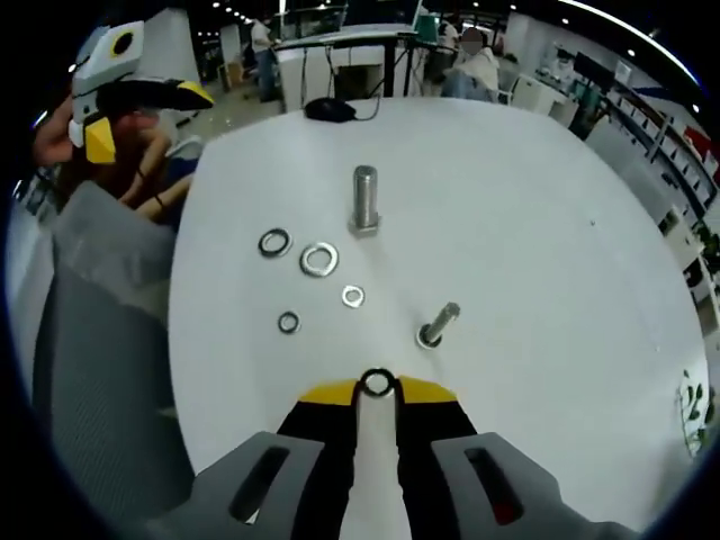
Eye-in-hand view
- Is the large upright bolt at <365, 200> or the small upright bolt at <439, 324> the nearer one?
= small upright bolt
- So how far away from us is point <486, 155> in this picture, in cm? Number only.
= 32.7
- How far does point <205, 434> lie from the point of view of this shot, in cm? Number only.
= 12.8
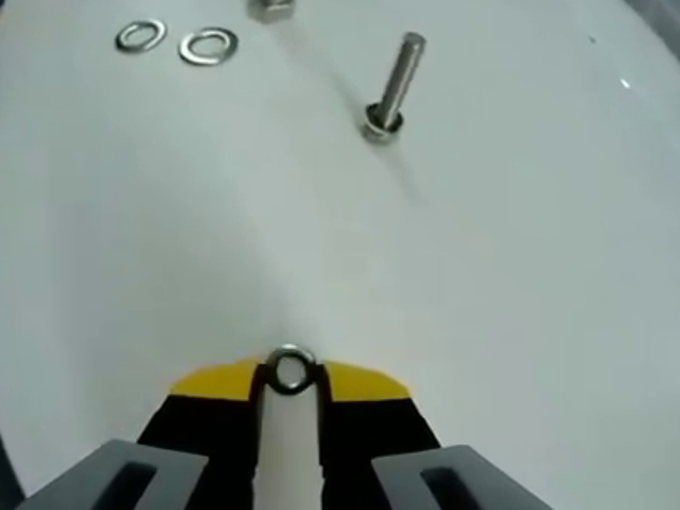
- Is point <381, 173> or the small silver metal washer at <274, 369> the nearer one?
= small silver metal washer at <274, 369>
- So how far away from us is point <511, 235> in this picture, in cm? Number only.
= 16.8
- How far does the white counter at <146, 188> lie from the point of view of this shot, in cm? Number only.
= 14.1
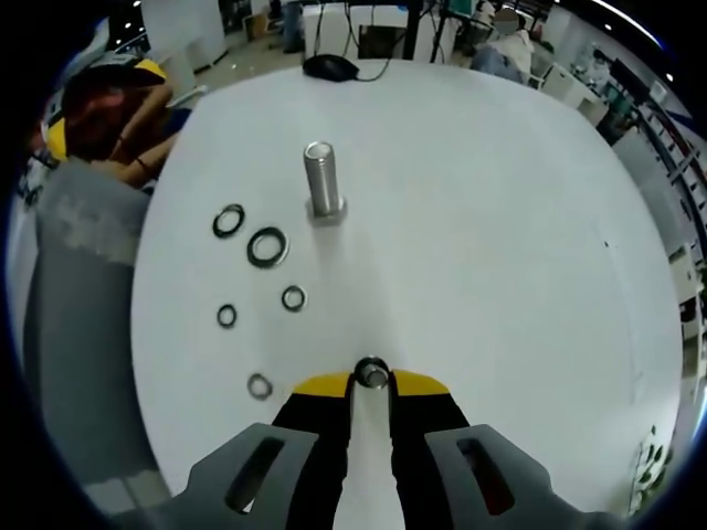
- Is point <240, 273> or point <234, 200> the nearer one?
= point <240, 273>
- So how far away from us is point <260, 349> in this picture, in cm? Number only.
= 14.8
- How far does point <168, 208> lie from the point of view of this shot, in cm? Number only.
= 19.3
